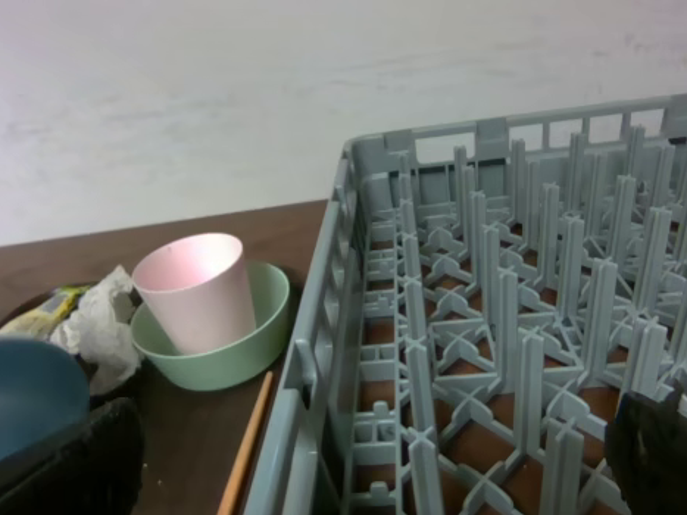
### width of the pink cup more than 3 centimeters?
Yes

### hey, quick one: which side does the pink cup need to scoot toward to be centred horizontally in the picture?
Right

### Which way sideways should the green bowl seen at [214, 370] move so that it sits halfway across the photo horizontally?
Right

